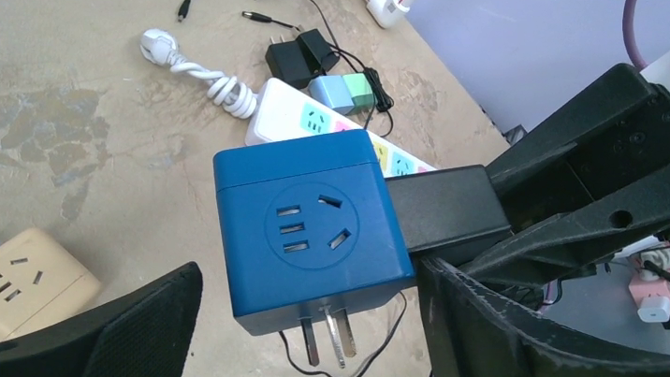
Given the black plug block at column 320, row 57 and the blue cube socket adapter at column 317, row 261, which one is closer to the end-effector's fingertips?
the blue cube socket adapter
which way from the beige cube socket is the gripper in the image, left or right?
right
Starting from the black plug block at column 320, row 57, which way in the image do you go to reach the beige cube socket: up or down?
down
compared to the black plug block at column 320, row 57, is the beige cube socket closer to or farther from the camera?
closer
